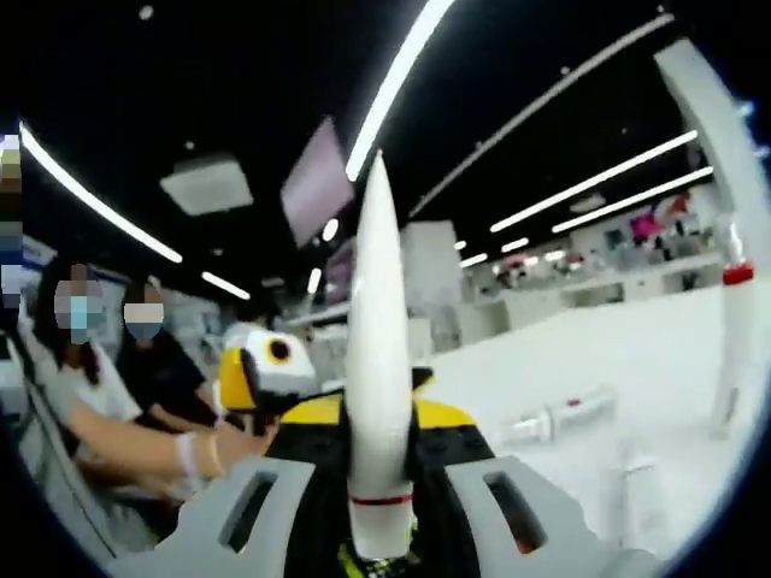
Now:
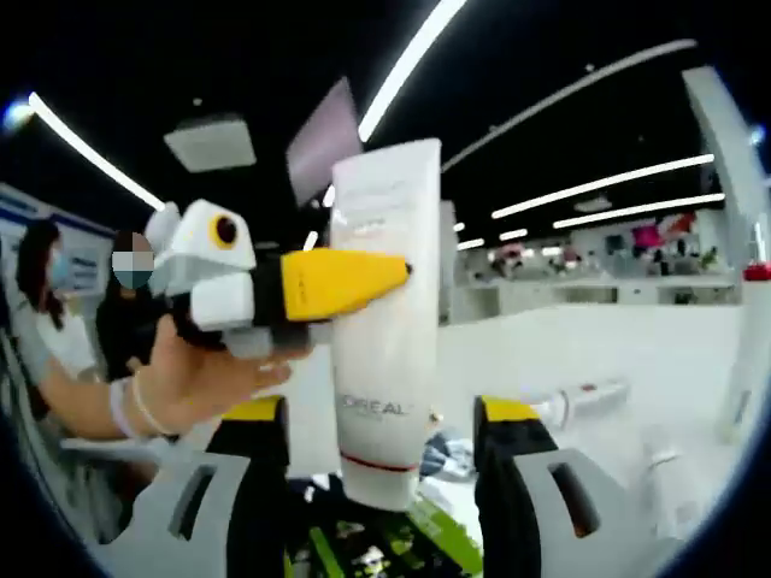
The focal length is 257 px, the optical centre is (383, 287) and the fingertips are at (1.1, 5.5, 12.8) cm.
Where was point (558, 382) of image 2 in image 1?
[549, 398]
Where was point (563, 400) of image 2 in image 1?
[548, 416]
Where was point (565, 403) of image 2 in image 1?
[550, 419]
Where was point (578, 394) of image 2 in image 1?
[563, 409]
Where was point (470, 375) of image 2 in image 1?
[468, 399]
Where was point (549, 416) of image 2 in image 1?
[536, 432]
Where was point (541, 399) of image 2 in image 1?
[528, 416]
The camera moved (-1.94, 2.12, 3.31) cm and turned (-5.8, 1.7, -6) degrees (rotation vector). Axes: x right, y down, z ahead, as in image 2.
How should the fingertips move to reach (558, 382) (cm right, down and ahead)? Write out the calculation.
Match in image 1: (549, 398)
Lens distortion: too large to triangulate
Estimated depth: about 24.4 cm
Right of the camera: about 21.4 cm
Down from the camera: about 11.6 cm
Offset = (right, down, depth) - fingertips = (21.4, 11.6, 24.4) - (1.1, 5.5, 12.8) = (20.3, 6.1, 11.6) cm
Would the fingertips close on that exact spot? no
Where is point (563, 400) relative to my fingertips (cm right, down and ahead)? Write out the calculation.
Match in image 1: (548, 416)
Lens distortion: too large to triangulate
Estimated depth: about 16.0 cm
Right of the camera: about 15.1 cm
Down from the camera: about 9.5 cm
Offset = (right, down, depth) - fingertips = (15.1, 9.5, 16.0) - (1.1, 5.5, 12.8) = (14.0, 4.0, 3.2) cm
Would the fingertips close on that exact spot? no
